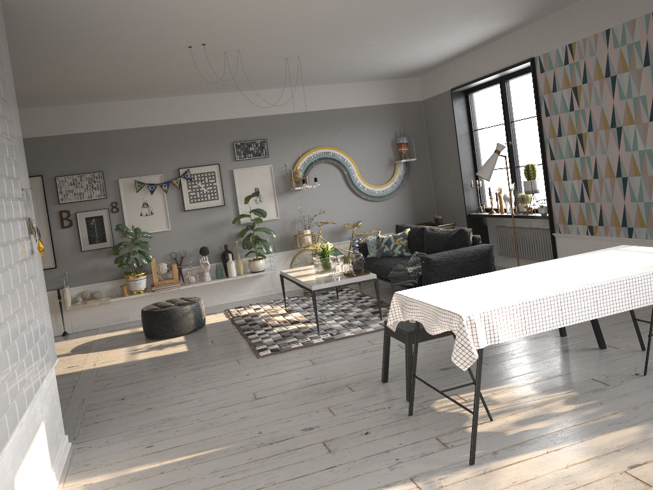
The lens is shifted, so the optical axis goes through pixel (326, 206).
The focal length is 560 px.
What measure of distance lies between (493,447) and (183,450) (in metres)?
1.86

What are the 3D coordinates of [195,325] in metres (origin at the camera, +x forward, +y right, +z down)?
(6.57, -1.53, 1.38)

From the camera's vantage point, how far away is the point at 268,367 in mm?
4908

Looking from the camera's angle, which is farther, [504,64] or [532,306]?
[504,64]

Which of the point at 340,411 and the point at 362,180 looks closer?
the point at 340,411

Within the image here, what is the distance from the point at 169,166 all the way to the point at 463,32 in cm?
428

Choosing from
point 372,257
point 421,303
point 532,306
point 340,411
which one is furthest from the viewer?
point 372,257

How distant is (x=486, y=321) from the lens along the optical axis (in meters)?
2.85

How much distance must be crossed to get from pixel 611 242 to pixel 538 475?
3.67 metres

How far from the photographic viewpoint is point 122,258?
7.31m

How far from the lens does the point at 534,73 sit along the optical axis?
6.45 metres

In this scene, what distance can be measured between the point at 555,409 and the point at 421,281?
302cm

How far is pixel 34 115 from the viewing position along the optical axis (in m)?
7.38

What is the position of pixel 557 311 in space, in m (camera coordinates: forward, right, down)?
(2.98, 1.22, 0.56)

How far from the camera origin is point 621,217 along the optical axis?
5576mm

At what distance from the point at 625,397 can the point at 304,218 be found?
220 inches

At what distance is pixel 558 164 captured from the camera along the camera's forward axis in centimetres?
631

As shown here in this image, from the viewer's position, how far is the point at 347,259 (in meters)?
8.48

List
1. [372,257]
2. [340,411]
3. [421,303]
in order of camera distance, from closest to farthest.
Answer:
[421,303] < [340,411] < [372,257]

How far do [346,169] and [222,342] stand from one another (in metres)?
3.65

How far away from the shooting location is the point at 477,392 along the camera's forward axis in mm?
2891

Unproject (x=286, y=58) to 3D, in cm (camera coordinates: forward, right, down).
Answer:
(643, -45, -169)

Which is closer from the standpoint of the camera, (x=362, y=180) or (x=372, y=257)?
(x=372, y=257)
